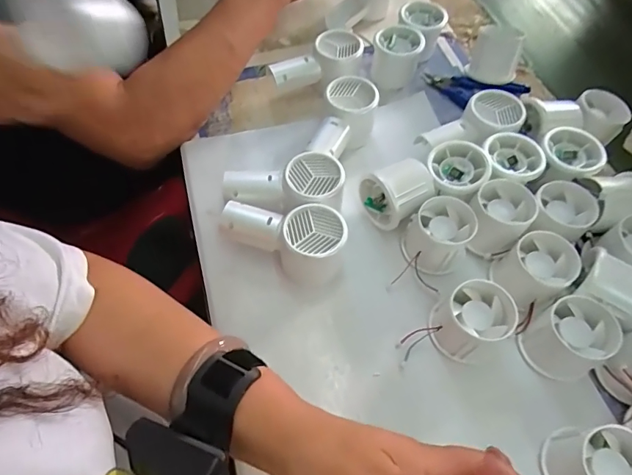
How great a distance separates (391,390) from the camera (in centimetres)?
36.1

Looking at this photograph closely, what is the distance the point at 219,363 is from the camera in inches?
10.71

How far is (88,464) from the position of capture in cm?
22.2

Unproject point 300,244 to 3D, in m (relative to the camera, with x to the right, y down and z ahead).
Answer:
(-0.013, 0.006, 0.367)

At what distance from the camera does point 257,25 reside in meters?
0.52

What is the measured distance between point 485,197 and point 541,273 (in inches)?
3.23

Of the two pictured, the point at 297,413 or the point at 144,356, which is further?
the point at 144,356

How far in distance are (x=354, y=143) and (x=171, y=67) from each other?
218mm

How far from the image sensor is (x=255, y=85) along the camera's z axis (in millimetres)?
536

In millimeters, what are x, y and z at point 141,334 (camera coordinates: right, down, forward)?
(-118, 65, 289)

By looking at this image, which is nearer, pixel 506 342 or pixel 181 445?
pixel 181 445

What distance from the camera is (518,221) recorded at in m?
0.39

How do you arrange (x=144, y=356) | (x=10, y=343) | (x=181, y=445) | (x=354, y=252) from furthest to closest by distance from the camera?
(x=354, y=252) → (x=144, y=356) → (x=181, y=445) → (x=10, y=343)

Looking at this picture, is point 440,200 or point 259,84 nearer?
point 440,200

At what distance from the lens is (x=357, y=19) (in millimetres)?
588

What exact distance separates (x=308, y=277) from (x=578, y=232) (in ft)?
0.80

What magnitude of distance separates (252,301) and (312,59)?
286mm

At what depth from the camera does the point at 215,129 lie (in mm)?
499

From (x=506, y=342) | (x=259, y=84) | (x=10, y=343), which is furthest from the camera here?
(x=259, y=84)

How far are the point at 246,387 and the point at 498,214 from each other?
10.70 inches

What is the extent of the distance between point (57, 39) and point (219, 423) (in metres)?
0.29

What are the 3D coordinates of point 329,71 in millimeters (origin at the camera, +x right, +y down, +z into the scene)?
(15, -193, 514)

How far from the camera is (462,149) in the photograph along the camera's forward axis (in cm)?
43.0
